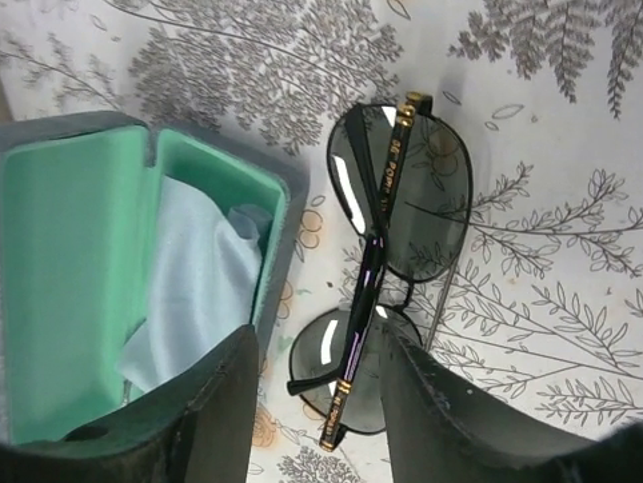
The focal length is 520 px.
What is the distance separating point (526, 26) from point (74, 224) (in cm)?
17.1

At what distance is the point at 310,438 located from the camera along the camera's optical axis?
0.247 meters

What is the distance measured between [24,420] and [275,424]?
112 millimetres

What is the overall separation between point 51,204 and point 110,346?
99mm

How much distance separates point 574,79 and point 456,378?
0.338 feet

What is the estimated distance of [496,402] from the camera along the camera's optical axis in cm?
8.8

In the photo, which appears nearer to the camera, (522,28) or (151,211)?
(522,28)

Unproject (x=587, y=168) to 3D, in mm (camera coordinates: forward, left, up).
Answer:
(159, -81, 22)

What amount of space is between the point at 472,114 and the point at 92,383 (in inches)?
8.71

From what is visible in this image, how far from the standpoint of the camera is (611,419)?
0.583ft

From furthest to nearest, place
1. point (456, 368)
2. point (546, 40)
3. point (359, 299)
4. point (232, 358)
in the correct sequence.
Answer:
point (456, 368), point (359, 299), point (546, 40), point (232, 358)

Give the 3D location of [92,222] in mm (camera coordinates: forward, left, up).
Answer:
(211, 92, 8)

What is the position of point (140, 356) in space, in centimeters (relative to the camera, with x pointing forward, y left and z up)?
(23.8, 8.4, -5.3)

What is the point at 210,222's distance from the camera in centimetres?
20.5

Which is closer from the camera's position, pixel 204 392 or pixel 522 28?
pixel 204 392

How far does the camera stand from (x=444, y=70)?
6.70 inches

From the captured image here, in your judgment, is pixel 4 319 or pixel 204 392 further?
pixel 4 319

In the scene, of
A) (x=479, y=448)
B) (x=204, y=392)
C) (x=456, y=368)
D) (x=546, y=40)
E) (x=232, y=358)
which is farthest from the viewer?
(x=456, y=368)

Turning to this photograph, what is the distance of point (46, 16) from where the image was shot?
24.3 centimetres

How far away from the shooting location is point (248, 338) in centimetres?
13.1

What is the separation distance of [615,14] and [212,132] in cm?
14.3

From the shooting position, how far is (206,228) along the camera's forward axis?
0.207 m

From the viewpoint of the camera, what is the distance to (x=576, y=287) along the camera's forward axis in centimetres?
17.0
